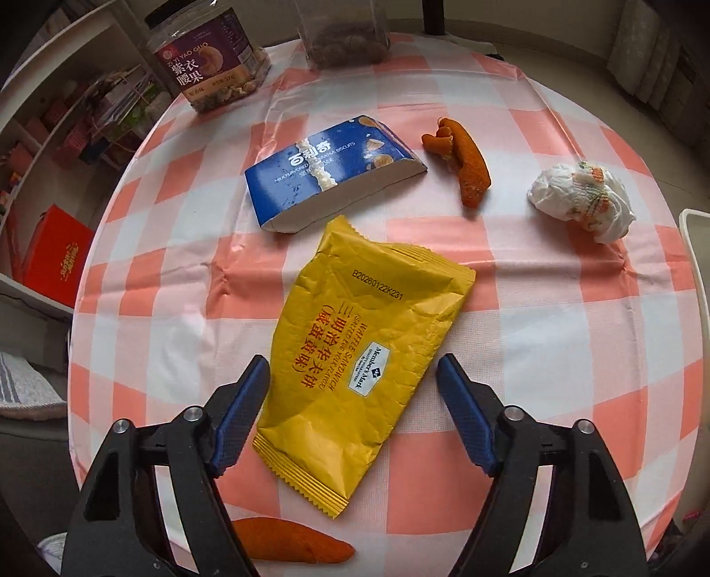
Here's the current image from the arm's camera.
Input: please estimate depth for the spot at (x=259, y=96)
Output: About 224 mm.
Input: Is the spot at (x=270, y=295) out past 60 mm from the camera? Answer yes or no.
Output: Yes.
Input: Distance, the spot at (x=215, y=285) to the spot at (x=259, y=96)?
Output: About 215 mm.
Input: Compare the depth of the spot at (x=434, y=421) and the spot at (x=215, y=285). Which is farther?
Output: The spot at (x=215, y=285).
Input: The spot at (x=586, y=234): less than 68 mm from camera? Answer yes or no.
Output: No.
